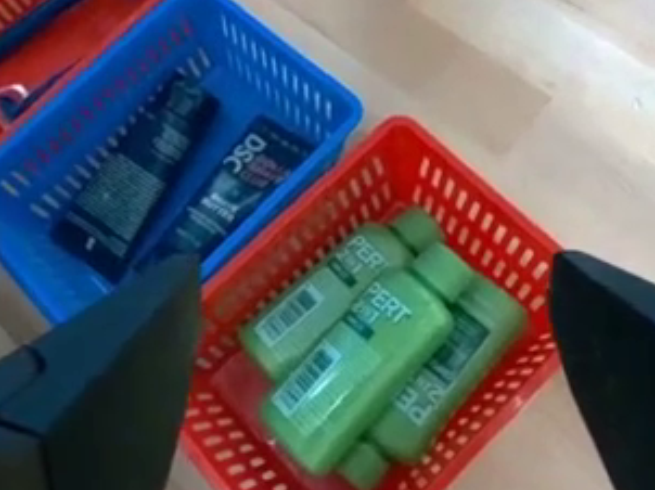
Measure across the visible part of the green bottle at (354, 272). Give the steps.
Actual span ≈ 9.5 cm
Opposite edges: (256, 358), (425, 212)
Span in the image = √((425 − 256)² + (358 − 212)²) = 223 px
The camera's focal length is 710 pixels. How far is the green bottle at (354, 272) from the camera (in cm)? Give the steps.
Distance from the camera = focal length × actual span ÷ span in the image = 710 × 9.5 ÷ 223 = 30.2 cm
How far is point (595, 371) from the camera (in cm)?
9.2
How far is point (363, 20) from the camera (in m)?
0.383
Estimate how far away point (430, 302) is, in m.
0.271
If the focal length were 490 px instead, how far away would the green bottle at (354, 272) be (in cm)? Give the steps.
Distance from the camera = focal length × actual span ÷ span in the image = 490 × 9.5 ÷ 223 = 20.9 cm
